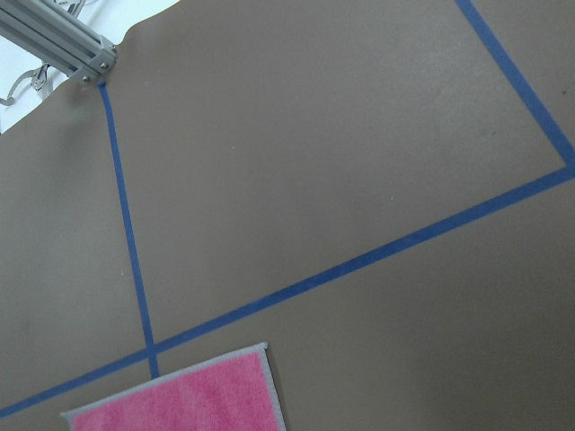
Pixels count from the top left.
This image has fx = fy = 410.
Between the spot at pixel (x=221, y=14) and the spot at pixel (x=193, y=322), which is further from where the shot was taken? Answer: The spot at pixel (x=221, y=14).
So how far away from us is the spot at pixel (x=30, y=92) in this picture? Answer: Approximately 31.0 inches.
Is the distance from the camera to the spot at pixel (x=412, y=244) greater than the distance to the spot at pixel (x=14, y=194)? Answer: No.
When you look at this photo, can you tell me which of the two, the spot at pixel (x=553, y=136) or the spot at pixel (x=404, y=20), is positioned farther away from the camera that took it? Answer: The spot at pixel (x=404, y=20).
